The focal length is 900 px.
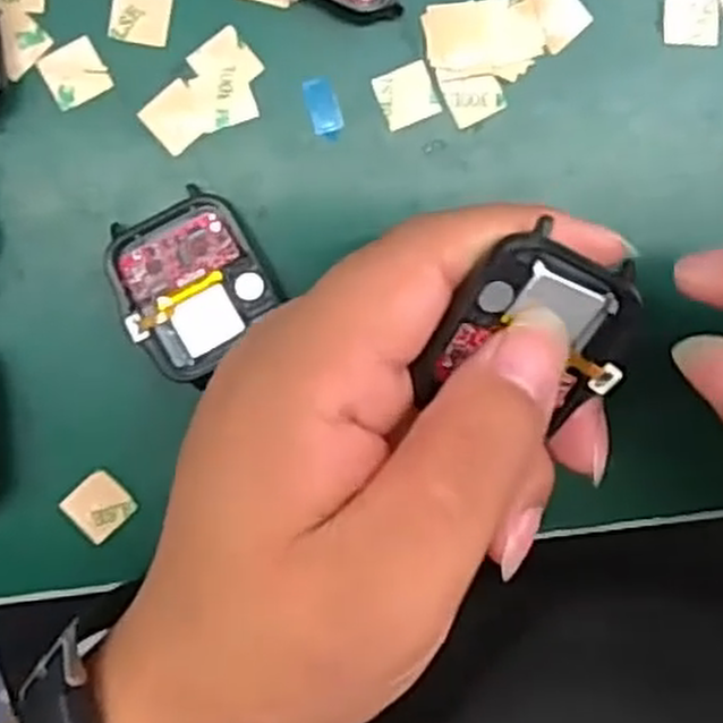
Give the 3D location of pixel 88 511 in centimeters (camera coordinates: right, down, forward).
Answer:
(-7.4, 4.0, 25.3)

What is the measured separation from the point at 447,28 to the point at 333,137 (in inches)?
1.68

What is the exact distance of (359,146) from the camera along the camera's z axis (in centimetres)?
24.4

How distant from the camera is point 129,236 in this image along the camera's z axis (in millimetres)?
237

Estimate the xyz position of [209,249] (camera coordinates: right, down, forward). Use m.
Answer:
(-0.040, -0.030, 0.238)

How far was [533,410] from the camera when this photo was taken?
180 millimetres

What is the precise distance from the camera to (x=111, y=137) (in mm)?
239

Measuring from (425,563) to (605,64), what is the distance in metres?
0.152

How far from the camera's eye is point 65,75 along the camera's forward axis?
0.236m

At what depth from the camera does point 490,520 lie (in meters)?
0.175

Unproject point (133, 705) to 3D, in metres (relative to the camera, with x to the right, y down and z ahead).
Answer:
(-0.049, 0.073, 0.205)

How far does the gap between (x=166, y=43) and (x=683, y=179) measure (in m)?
0.148

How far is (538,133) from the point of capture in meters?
0.246

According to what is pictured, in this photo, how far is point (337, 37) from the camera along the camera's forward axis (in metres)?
0.239

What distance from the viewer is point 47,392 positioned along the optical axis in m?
0.250

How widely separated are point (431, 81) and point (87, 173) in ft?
0.317
